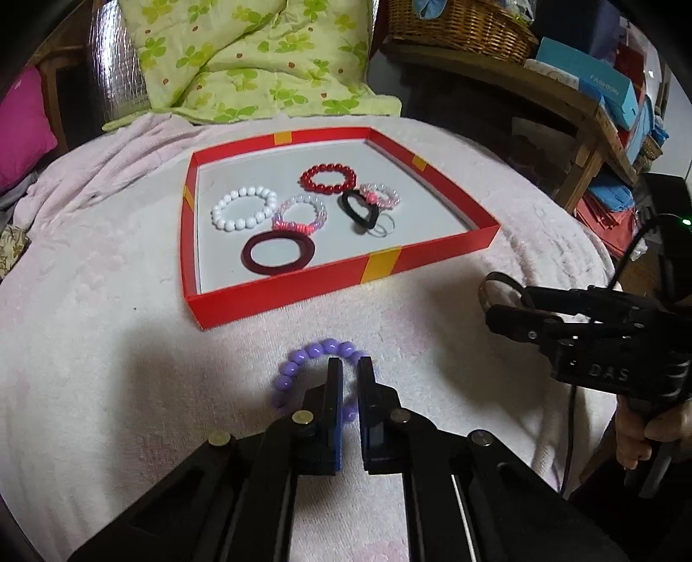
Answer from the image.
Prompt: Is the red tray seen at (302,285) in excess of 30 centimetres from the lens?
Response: nope

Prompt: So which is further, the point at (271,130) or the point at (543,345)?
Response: Between the point at (271,130) and the point at (543,345), the more distant from the lens is the point at (271,130).

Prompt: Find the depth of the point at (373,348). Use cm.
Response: The point at (373,348) appears at a camera distance of 15.8 centimetres.

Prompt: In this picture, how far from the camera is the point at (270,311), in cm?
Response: The distance between the lens and the point at (270,311) is 16.7 centimetres.

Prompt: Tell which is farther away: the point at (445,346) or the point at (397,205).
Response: Comparing the point at (445,346) with the point at (397,205), the object at greater depth is the point at (397,205).

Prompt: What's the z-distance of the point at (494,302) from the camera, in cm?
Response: From the viewpoint of this photo, the point at (494,302) is 18.2 centimetres away.

